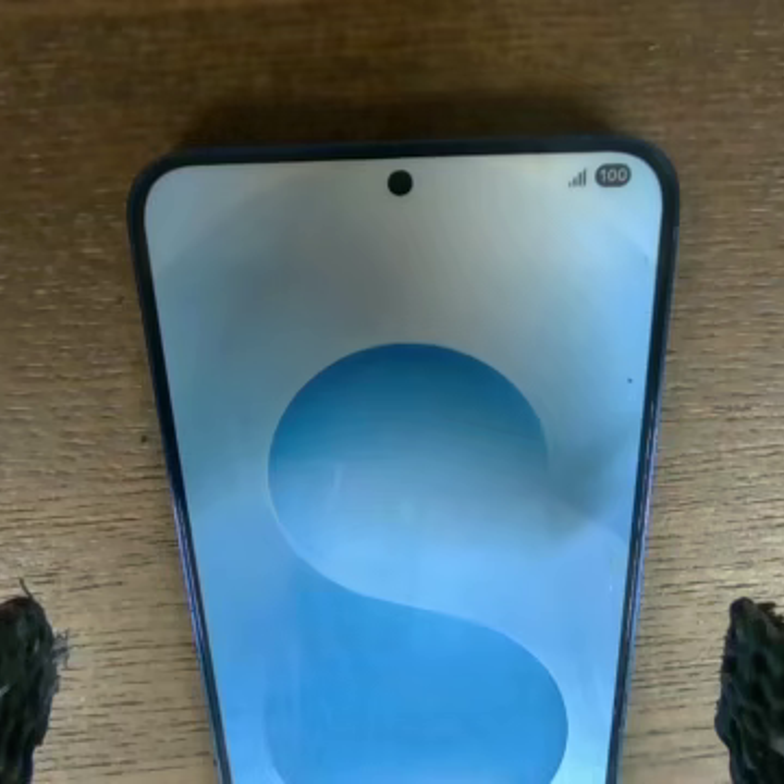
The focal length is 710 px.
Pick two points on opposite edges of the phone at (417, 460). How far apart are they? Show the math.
Physical size ≈ 7.6 cm
Edges: (168, 460), (652, 460)
Size in the image = 652 − 168 = 484 px
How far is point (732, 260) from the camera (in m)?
0.109
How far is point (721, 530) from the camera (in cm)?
12.6
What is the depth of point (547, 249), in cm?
9.9
